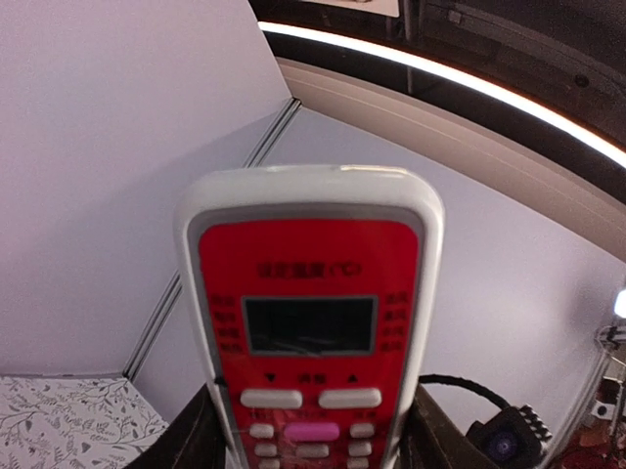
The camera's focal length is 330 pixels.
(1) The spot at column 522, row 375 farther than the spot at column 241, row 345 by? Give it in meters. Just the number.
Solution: 0.521
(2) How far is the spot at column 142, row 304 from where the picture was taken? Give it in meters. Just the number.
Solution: 0.779
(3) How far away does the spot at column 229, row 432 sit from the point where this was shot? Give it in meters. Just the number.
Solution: 0.076
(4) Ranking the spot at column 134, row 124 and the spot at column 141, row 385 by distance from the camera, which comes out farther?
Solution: spot at column 141, row 385
